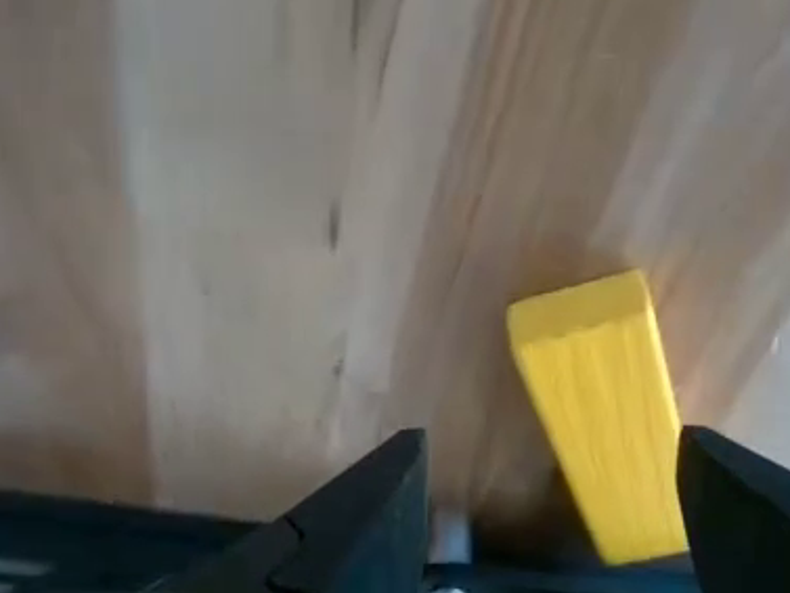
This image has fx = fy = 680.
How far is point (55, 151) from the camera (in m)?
0.122
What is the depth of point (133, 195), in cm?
12.9
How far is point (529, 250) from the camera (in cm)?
14.4
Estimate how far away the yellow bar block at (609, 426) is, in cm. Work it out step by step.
Real span: about 3.0 cm
Edge pixels: (550, 441), (676, 410)
Span in the image = sqrt((676 - 550)^2 + (441 - 410)^2) = 130 px
Depth = focal length * real span / span in the image = 680 * 3.0 / 130 = 15.7 cm
